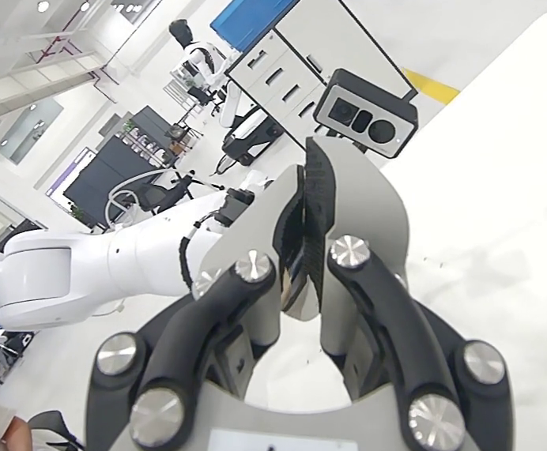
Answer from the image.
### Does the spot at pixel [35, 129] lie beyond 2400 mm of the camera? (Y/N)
Y

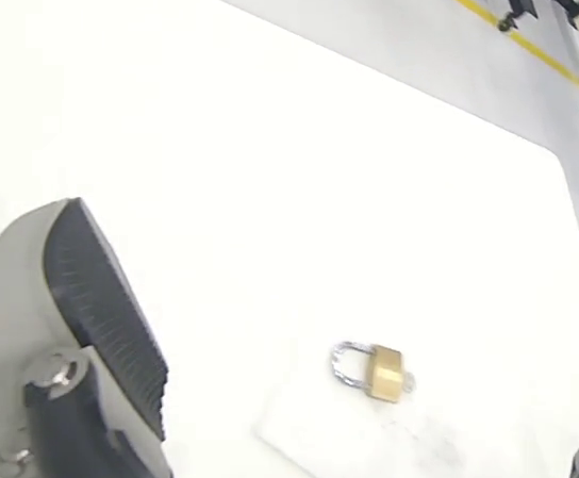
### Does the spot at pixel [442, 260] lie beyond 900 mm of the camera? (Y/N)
N

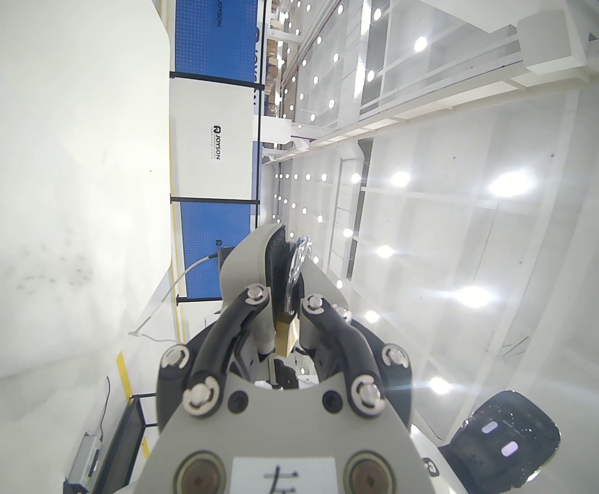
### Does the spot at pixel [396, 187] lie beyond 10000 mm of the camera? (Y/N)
N

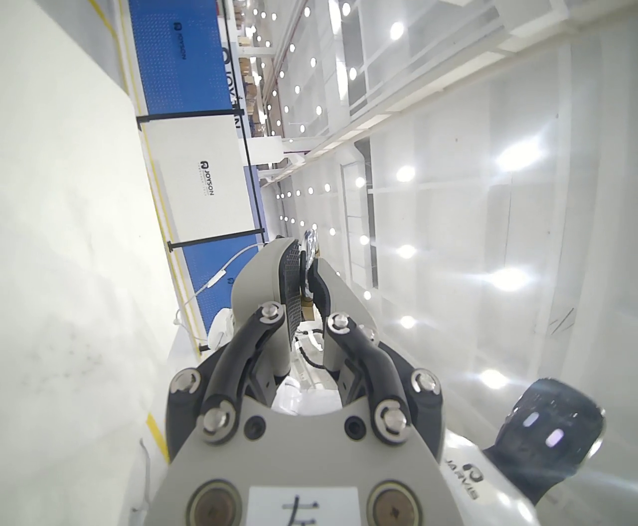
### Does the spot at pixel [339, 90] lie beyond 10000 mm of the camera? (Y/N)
N

